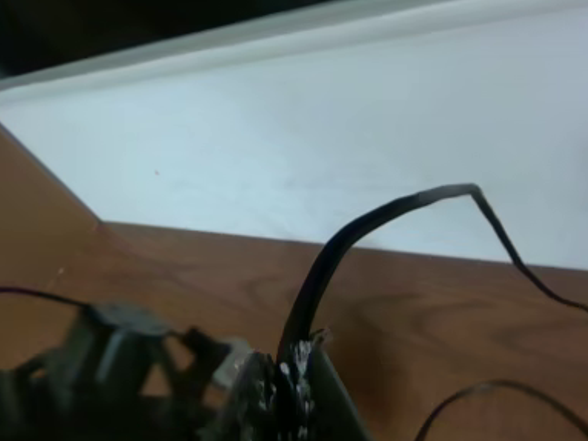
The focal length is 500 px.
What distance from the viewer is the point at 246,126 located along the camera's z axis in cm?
66.1

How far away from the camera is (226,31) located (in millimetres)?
591

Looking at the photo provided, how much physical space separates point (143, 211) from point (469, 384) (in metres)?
0.71

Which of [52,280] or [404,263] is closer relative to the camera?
[404,263]

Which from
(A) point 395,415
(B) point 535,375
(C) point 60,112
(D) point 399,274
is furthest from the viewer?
(C) point 60,112

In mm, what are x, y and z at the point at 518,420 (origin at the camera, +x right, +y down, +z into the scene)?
(240, 214, 542)

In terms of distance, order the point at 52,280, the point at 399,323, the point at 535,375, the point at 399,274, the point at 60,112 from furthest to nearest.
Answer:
1. the point at 52,280
2. the point at 60,112
3. the point at 399,274
4. the point at 399,323
5. the point at 535,375

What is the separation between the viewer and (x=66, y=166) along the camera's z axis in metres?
1.01

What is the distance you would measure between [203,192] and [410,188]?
382 mm

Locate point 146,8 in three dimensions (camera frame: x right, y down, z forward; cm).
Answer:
(-21.6, -31.0, 71.4)

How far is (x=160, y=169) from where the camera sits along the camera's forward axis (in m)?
0.85

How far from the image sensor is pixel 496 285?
2.129 feet

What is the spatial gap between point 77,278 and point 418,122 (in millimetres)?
836

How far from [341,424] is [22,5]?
968mm

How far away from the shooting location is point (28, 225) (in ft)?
3.40

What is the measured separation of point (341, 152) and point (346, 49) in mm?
153

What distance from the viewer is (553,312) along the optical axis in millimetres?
598

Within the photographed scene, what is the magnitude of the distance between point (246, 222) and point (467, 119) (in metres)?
0.46

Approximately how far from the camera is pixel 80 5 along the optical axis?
2.503 ft

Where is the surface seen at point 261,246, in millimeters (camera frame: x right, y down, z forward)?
(-57, 46, 881)

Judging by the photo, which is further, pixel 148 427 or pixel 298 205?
pixel 298 205

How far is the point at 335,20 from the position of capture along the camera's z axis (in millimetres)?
490

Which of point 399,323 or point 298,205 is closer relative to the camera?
point 399,323
